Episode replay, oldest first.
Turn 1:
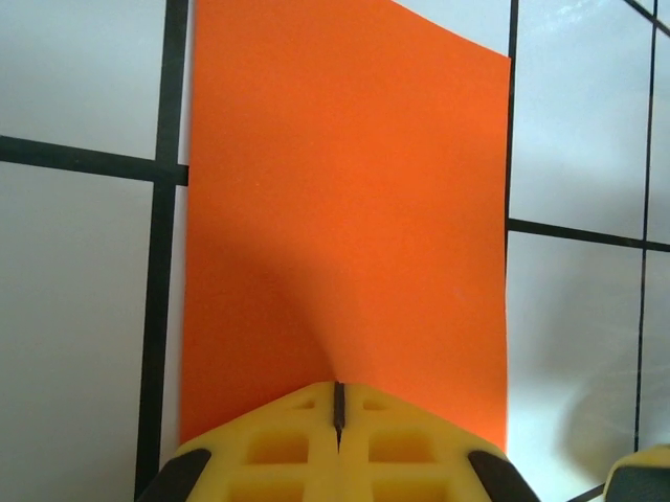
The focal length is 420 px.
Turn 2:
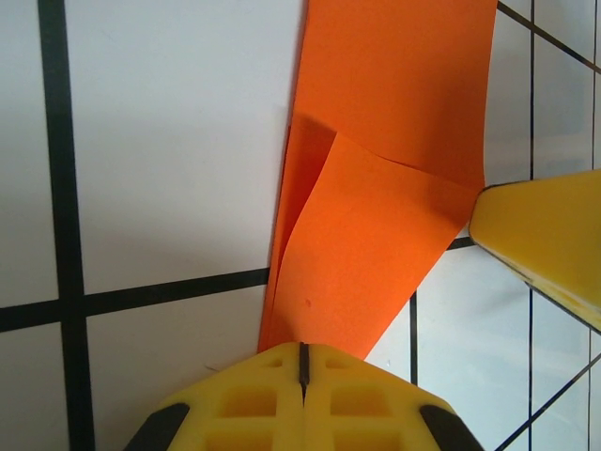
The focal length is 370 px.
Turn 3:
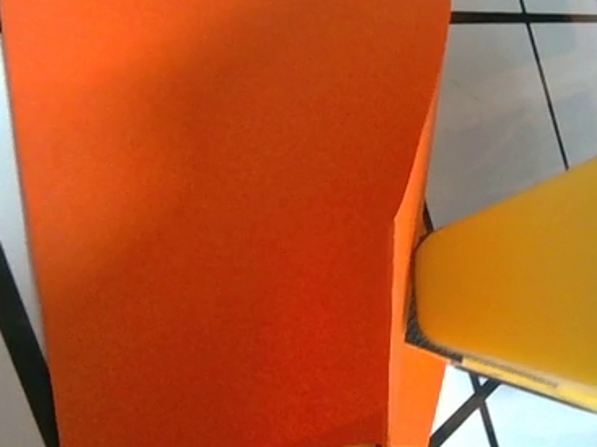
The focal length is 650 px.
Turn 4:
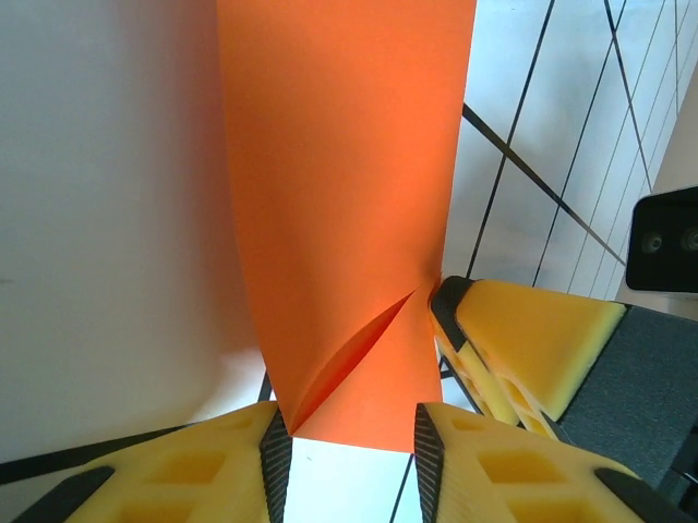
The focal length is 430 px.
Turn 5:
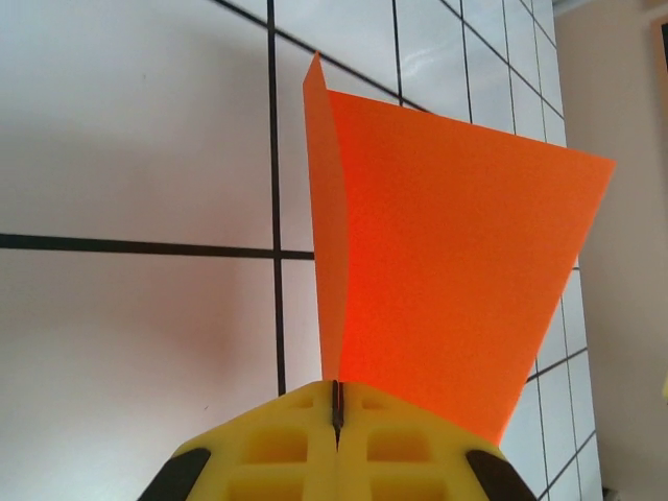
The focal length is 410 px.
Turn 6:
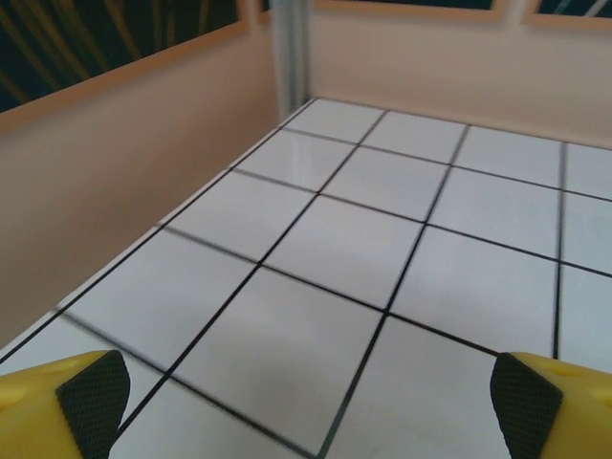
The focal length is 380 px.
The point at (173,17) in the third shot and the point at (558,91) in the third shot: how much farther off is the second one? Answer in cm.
12
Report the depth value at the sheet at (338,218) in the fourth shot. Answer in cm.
10
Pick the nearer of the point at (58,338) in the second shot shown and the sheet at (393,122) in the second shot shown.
point at (58,338) in the second shot shown
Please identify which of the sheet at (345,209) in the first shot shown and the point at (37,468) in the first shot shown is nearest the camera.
point at (37,468) in the first shot shown
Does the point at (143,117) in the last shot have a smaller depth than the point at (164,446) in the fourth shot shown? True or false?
False.
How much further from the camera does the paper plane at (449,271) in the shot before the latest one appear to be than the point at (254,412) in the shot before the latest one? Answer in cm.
2
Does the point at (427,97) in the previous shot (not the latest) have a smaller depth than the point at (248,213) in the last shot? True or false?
True.
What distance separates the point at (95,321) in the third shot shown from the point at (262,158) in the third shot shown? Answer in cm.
4
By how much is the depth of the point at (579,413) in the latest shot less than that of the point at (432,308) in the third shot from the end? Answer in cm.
8
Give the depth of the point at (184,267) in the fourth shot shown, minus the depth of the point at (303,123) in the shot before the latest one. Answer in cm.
-11
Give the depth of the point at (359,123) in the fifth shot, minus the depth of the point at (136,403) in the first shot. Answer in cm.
3
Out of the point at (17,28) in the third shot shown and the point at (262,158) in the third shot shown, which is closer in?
point at (17,28) in the third shot shown
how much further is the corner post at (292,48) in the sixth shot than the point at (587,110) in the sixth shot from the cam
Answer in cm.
9
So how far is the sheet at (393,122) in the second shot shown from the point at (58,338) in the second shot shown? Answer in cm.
10
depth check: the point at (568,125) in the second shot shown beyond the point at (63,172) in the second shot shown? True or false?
True.
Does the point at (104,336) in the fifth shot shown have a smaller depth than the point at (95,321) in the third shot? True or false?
False.
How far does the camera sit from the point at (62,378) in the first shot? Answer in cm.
7
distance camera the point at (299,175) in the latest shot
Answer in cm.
38
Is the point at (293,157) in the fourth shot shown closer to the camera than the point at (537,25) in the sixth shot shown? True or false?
True.
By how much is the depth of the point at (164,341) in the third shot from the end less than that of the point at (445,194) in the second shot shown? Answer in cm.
5
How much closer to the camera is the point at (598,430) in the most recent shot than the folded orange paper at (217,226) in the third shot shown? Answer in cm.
5
